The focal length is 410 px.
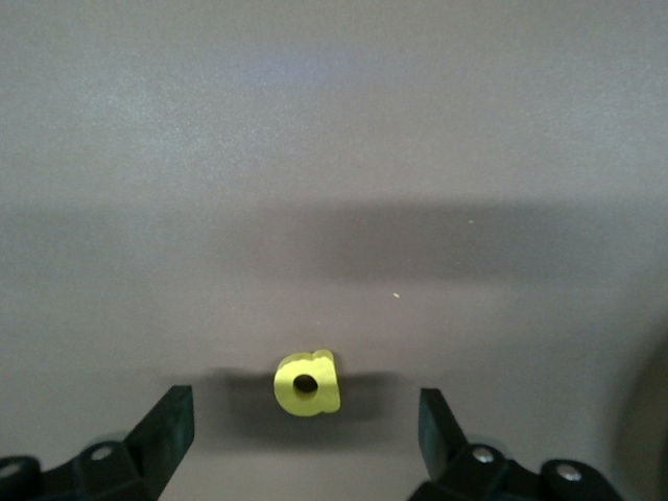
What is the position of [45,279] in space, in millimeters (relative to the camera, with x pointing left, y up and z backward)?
(116, -11, -160)

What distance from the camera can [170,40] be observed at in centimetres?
14.3

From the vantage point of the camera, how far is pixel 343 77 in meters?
0.145

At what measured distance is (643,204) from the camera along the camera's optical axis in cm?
15.1

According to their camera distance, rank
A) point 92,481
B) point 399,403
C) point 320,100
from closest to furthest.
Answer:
point 92,481 < point 320,100 < point 399,403

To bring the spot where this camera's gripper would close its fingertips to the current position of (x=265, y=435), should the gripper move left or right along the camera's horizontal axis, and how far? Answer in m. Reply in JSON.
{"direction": "left", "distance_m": 0.019}

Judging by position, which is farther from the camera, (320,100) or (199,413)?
(199,413)

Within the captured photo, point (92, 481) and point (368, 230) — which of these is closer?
point (92, 481)

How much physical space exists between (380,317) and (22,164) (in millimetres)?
149

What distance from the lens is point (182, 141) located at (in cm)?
15.0

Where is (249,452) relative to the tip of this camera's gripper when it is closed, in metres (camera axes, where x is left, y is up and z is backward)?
(0.026, -0.026, -0.009)

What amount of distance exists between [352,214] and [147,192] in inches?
3.09

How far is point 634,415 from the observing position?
0.545 feet

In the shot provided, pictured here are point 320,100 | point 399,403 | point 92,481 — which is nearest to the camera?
point 92,481

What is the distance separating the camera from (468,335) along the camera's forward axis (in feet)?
0.530

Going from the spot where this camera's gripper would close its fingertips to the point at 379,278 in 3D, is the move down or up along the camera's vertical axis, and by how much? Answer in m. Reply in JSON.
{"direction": "up", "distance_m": 0.050}

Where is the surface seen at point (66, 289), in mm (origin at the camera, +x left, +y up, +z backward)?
(108, -15, -161)

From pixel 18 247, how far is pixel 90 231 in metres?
0.030

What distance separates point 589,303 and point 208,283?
15.1 cm

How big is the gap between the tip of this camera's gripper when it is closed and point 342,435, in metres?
0.023

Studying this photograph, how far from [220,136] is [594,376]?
0.176 m

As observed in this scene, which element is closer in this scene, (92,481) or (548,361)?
(92,481)

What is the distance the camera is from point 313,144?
14.9 cm

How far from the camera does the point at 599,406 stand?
0.544 ft

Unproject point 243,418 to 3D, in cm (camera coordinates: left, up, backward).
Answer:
(3.9, -7.0, -17.0)

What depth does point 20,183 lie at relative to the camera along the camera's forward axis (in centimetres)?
15.3
